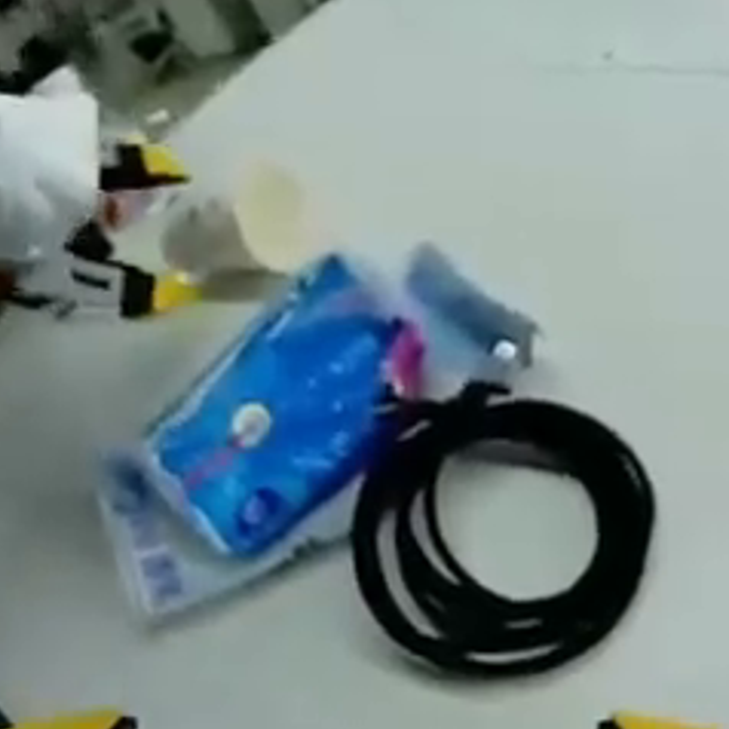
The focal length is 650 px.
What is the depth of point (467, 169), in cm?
40.2
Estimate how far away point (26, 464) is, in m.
0.396
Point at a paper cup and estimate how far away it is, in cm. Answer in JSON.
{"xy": [252, 231], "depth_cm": 37.9}
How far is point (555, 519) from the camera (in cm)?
23.2
